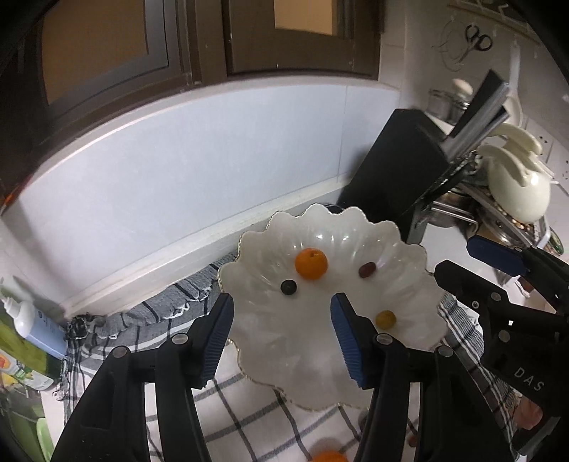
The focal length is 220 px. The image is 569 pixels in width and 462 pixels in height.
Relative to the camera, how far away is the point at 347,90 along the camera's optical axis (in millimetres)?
288

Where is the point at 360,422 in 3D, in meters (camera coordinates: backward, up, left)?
(-0.177, -0.211, -0.092)

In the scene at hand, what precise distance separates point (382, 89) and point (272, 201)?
32.0 centimetres

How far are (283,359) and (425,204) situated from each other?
0.963 ft

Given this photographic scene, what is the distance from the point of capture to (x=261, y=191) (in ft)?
1.107

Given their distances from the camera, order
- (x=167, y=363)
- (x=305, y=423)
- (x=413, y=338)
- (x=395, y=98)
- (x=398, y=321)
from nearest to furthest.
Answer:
(x=167, y=363)
(x=305, y=423)
(x=413, y=338)
(x=398, y=321)
(x=395, y=98)

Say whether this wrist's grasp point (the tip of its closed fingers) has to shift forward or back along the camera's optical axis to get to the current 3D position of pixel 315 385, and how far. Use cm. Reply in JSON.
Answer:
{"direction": "forward", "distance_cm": 5.9}

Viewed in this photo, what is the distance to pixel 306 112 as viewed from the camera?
283mm

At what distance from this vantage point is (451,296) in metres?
0.278

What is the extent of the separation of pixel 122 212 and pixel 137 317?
15.9 cm

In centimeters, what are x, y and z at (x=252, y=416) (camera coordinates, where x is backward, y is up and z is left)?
(-19.1, -20.2, 3.4)

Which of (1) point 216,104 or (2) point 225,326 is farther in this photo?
(1) point 216,104

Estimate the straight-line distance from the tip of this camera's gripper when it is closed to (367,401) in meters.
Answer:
0.142

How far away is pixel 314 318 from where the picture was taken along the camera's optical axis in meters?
0.274

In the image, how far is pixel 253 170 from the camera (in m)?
0.304

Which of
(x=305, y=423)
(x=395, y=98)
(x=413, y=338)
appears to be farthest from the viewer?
(x=395, y=98)

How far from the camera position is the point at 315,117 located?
0.296 metres

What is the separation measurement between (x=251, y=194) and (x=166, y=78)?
0.253m

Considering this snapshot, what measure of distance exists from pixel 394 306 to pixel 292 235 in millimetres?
184

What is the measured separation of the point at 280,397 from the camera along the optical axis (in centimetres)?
20.8

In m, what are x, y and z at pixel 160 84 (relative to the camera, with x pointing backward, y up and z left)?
(-0.238, 0.248, 0.191)

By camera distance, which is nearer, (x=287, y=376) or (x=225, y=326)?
(x=225, y=326)

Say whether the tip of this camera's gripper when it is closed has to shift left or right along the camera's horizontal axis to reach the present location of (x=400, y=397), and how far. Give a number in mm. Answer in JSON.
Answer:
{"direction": "right", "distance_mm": 36}

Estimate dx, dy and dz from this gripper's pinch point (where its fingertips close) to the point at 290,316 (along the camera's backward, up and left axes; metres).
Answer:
(-0.146, -0.064, -0.012)

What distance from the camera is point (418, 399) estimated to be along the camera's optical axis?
0.599 ft

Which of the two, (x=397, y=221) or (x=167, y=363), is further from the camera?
(x=397, y=221)

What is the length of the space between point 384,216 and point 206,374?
33.6 cm
